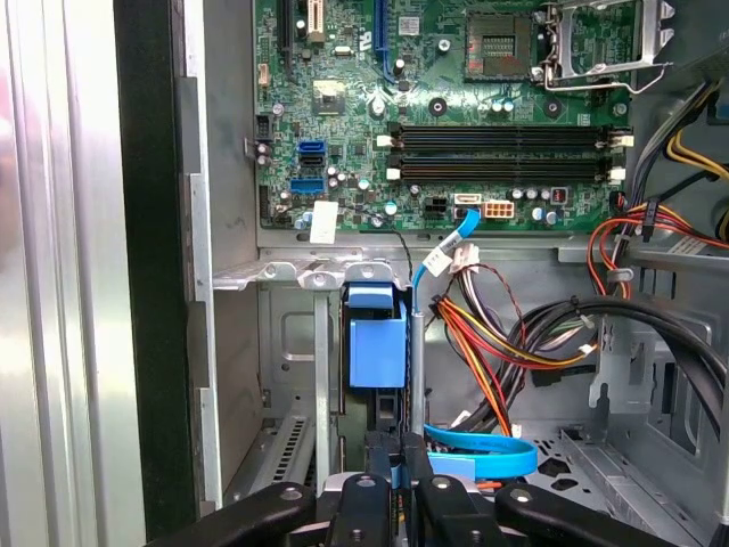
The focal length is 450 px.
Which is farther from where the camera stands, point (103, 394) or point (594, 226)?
point (103, 394)

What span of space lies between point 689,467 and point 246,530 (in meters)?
0.248

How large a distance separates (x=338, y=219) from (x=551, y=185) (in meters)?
0.143

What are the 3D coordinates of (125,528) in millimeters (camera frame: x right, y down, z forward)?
(-191, 199, 356)

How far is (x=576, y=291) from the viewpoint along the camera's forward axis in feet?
1.045

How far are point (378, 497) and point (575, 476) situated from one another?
22.5 centimetres

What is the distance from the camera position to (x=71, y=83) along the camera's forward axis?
0.314 m

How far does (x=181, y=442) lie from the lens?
0.160 meters

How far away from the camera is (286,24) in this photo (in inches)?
11.17

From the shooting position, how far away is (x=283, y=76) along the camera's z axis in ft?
0.965

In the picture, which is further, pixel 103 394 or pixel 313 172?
pixel 103 394

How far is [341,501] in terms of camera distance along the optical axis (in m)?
0.104

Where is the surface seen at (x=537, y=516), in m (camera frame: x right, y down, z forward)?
(0.037, 0.051, 0.097)

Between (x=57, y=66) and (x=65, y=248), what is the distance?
12.8 cm

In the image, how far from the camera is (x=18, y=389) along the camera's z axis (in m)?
0.342

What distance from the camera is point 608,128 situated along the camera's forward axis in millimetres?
280

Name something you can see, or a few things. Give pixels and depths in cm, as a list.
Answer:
- square processor socket [501,41]: 28.8 cm

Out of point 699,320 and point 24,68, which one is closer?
point 699,320
